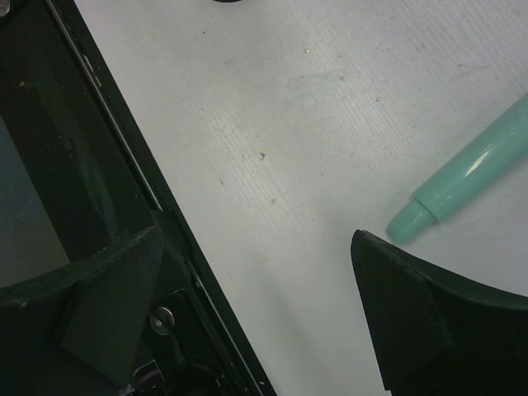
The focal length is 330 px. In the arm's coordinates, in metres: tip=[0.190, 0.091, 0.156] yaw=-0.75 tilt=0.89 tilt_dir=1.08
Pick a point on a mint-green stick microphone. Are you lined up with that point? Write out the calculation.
Mint-green stick microphone: pixel (499, 148)
Spot straight below the gripper: (310, 214)
Error right in the image ≈ 0.140 m
Error up in the image ≈ 0.054 m
Image right, in the arm's axes = (cos(yaw), sin(yaw)) = (cos(-0.75), sin(-0.75)) = (0.732, -0.682)
Image up, in the arm's axes = (-sin(yaw), cos(yaw)) = (0.682, 0.732)
Move = error right × image right + error up × image up = 0.140 × (0.732, -0.682) + 0.054 × (0.682, 0.732) = (0.139, -0.056) m
Goal = tip + move = (0.190, 0.091) + (0.139, -0.056) = (0.329, 0.035) m
Distance to move = √(0.139² + (-0.056)²) = 0.150 m
Lined up (within 0.02 m)? 0.150 ≥ 0.02, so no
